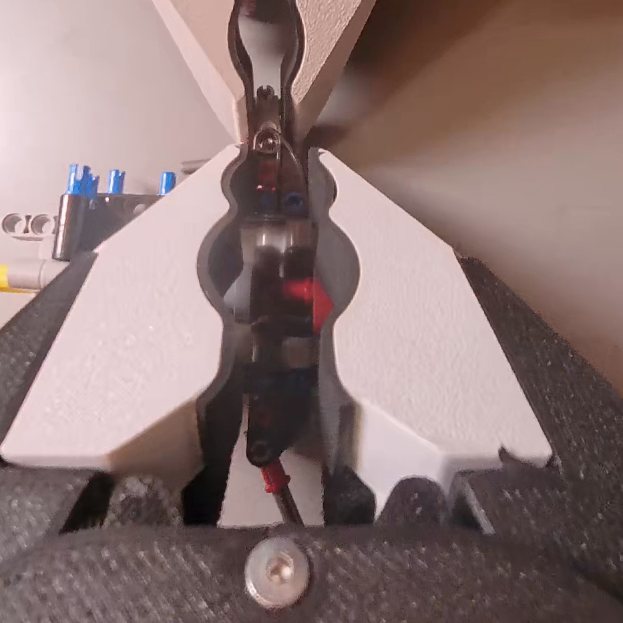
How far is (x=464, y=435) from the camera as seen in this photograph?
72 mm

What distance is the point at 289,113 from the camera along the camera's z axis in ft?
0.463

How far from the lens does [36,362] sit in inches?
2.99

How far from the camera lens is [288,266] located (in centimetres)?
14.5

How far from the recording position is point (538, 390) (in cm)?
7.7

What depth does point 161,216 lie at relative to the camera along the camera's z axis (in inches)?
4.01

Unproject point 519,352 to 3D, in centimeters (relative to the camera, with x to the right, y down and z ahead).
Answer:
(2.9, 0.5, 8.2)

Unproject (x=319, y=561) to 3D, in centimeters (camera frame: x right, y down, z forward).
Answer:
(0.0, 2.3, 5.7)

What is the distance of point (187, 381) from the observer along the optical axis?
75mm

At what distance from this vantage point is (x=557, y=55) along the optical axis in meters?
0.168

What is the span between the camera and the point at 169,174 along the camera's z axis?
0.155m

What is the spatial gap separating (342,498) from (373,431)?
0.106m

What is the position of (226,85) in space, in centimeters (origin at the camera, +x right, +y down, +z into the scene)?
(-2.3, -6.0, 13.1)
